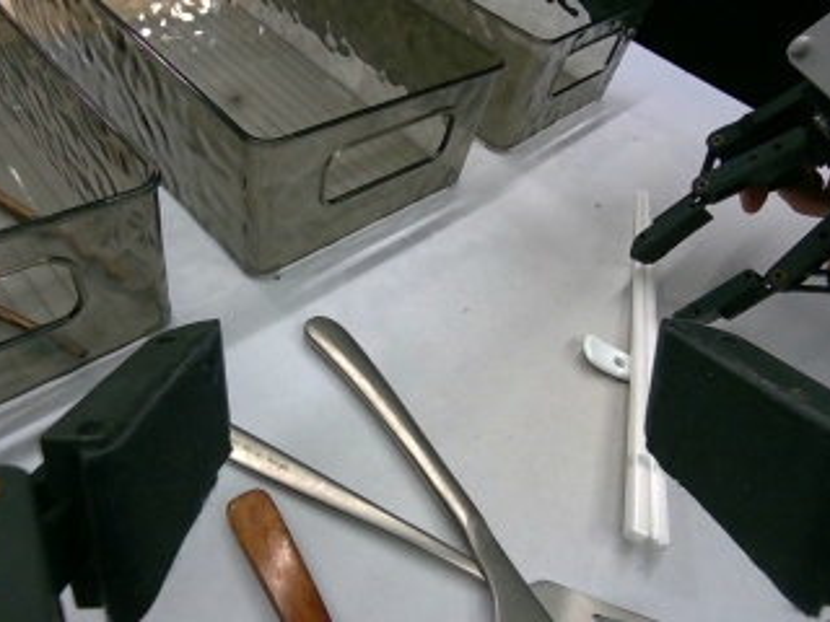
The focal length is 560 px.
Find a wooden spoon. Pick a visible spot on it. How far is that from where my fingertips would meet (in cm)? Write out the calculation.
Where the fingertips would meet: pixel (441, 349), depth ≈ 11.4 cm
Wooden spoon: pixel (258, 524), depth ≈ 18.8 cm
Forward = object depth - fingertip depth = 18.8 - 11.4 = 7.4 cm
Right of the fingertips ≈ -5.5 cm
Down from the fingertips ≈ 6.4 cm
Total distance = √(forward² + right² + down²) = √(7.4² + (-5.5)² + 6.4²) = 11.2 cm
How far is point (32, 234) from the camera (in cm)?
16.1
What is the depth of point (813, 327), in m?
0.324
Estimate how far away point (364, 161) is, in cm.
33.2
